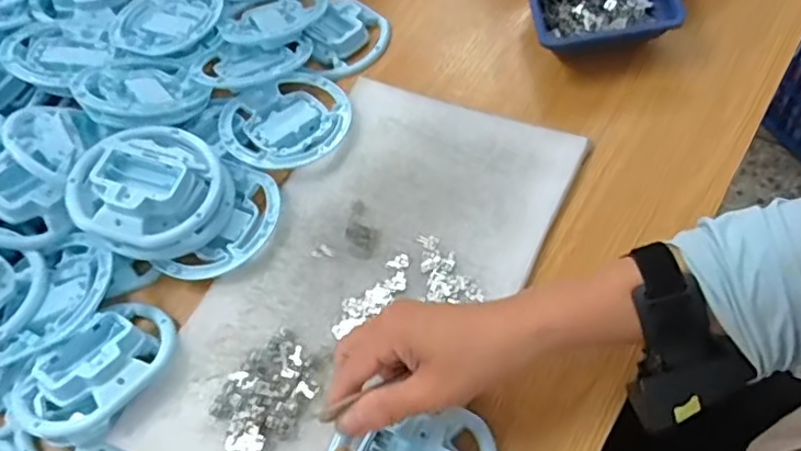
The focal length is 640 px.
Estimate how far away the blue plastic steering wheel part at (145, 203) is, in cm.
47.5
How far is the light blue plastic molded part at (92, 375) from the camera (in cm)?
42.9
